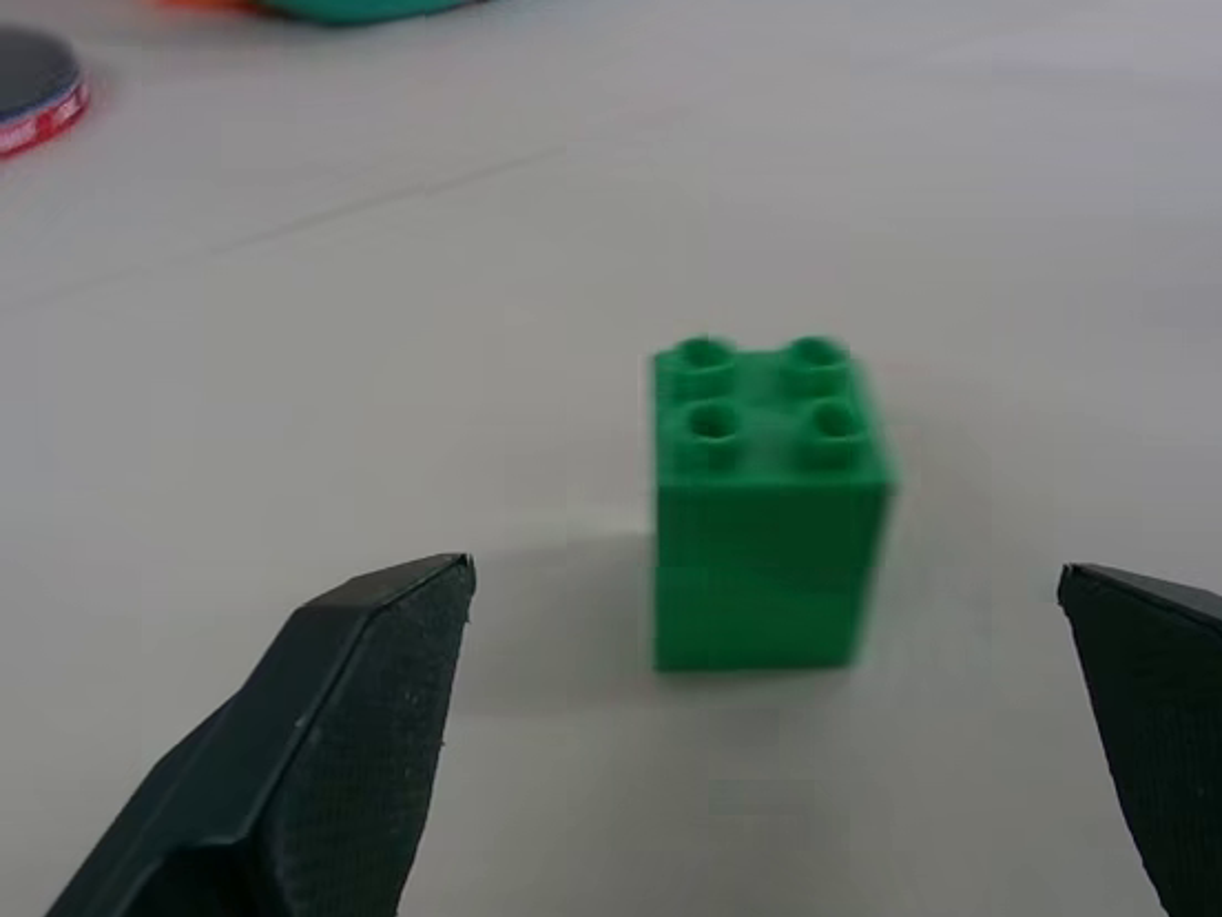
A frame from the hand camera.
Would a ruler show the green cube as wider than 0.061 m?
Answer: no
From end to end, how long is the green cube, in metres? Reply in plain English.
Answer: It's 0.049 m long.
